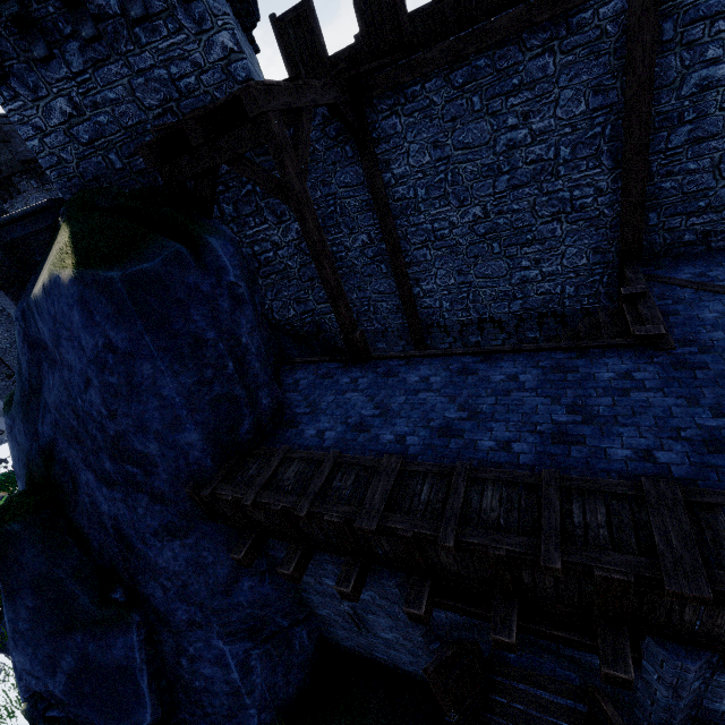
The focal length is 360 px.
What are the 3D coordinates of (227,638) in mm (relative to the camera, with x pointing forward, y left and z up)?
(7098, 2651, -5401)

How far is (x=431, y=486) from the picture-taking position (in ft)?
15.3

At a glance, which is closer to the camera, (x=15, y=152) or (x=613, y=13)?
(x=613, y=13)

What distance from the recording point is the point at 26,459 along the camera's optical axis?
8.21m

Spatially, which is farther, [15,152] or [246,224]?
[15,152]

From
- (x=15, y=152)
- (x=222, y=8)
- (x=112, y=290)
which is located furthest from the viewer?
(x=15, y=152)

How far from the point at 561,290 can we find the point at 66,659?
1324cm

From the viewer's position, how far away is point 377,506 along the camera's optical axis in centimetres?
457

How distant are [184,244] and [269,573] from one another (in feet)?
20.5

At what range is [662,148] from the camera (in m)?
6.67

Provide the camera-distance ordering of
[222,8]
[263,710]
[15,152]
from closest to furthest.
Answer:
[222,8]
[263,710]
[15,152]

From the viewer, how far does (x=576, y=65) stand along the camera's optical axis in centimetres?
646

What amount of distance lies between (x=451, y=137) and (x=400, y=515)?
7.66 m

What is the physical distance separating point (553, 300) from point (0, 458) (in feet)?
107

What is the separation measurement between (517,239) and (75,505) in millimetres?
11245

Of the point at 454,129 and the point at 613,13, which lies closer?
the point at 613,13

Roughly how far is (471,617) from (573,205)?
7.94m

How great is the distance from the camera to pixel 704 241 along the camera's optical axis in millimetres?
7219

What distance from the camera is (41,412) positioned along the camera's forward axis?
7.71 meters

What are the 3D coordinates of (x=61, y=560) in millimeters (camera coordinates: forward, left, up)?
(7273, 6035, -3966)

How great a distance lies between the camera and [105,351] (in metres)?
6.07

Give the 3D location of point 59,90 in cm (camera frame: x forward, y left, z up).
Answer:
(721, 602, 542)

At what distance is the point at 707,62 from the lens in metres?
5.89
